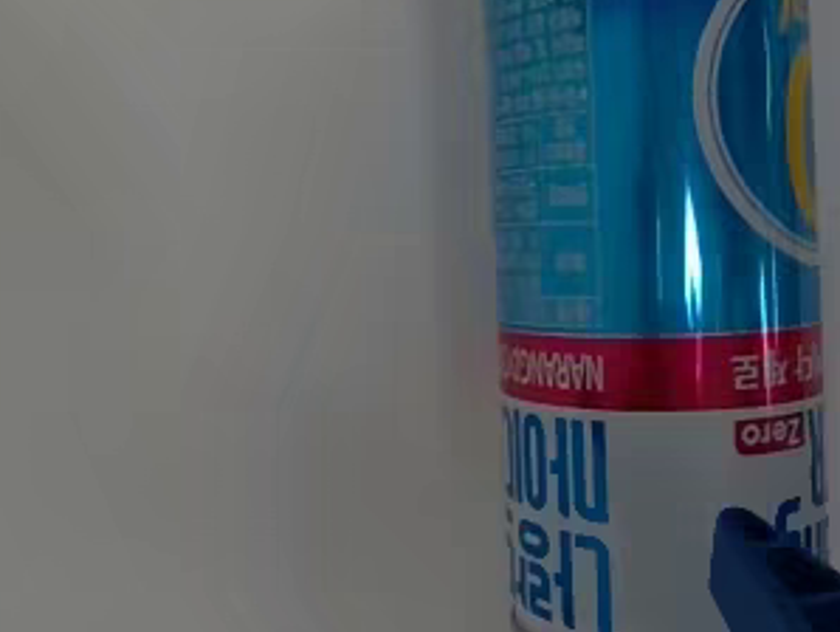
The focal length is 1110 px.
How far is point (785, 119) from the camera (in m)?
0.167
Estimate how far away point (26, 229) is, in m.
0.224
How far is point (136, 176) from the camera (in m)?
0.222
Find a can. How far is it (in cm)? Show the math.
Location: (655, 260)
Endpoints: (495, 259), (818, 245)
Apparent span = √((818 − 495)² + (259 − 245)²) = 323 px
Physical span ≈ 5.0 cm
Depth = focal length × physical span / apparent span = 1110 × 5.0 / 323 = 17.2 cm
